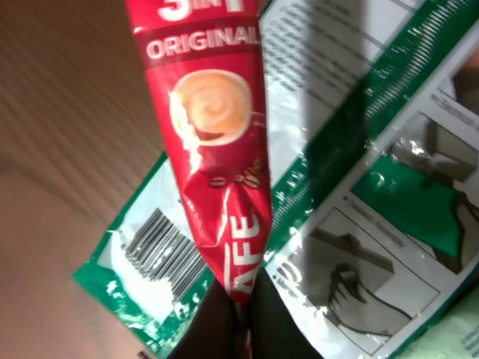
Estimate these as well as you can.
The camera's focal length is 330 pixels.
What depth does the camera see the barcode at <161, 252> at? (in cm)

15.3 centimetres

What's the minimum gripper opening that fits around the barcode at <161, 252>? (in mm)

36 millimetres

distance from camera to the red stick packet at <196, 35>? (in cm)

6.4 centimetres

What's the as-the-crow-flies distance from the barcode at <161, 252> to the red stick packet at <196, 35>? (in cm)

11.3 centimetres

